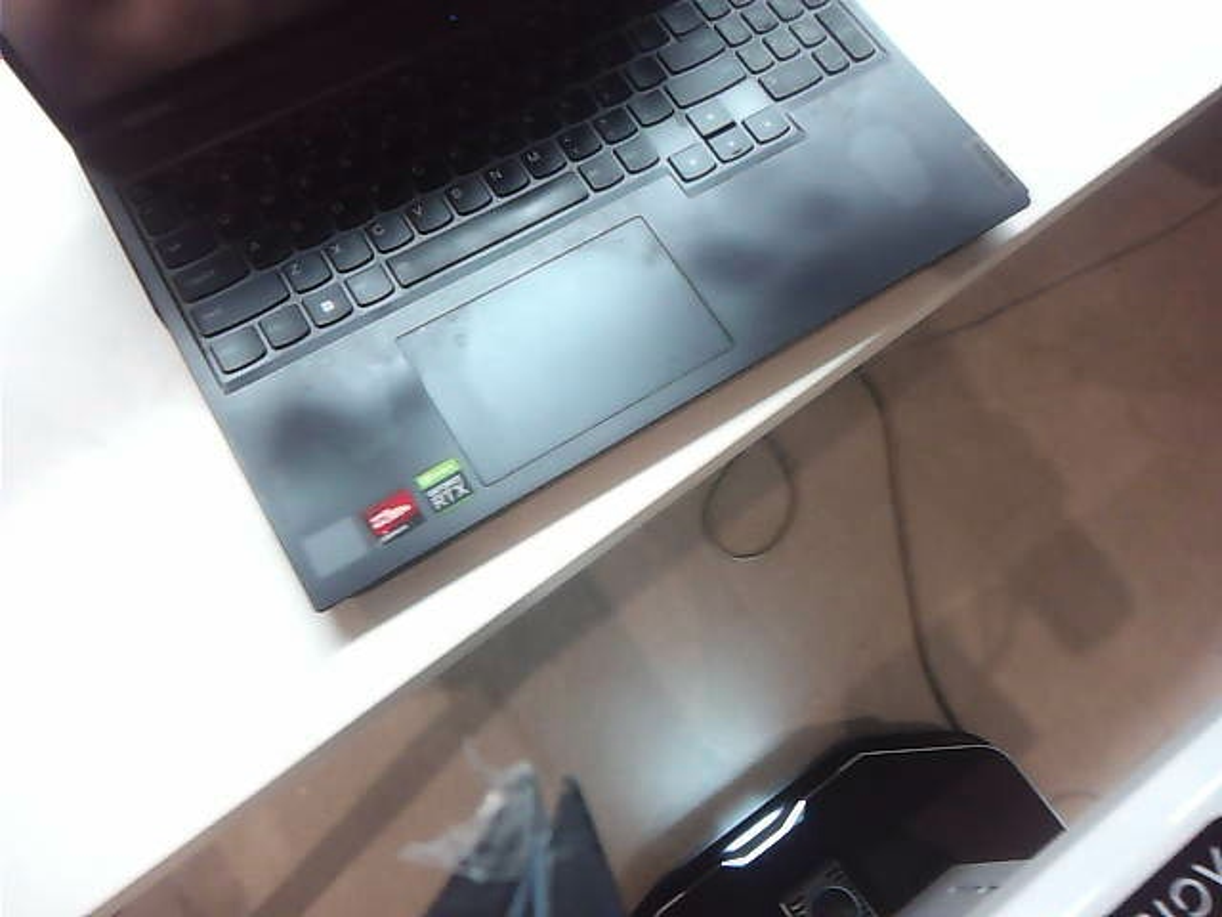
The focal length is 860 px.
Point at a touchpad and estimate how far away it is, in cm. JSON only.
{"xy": [579, 339], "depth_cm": 36.3}
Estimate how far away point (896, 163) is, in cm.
40.1
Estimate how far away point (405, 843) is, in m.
0.99
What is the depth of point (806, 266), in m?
0.38
